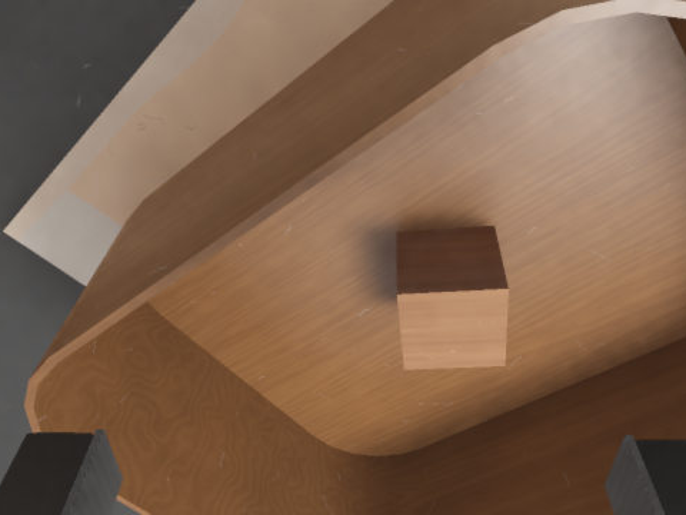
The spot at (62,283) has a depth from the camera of 29.1 cm.
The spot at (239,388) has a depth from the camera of 30.9 cm.
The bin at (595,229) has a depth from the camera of 24.6 cm.
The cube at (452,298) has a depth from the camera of 22.2 cm.
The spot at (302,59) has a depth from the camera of 21.6 cm.
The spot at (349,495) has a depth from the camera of 32.4 cm.
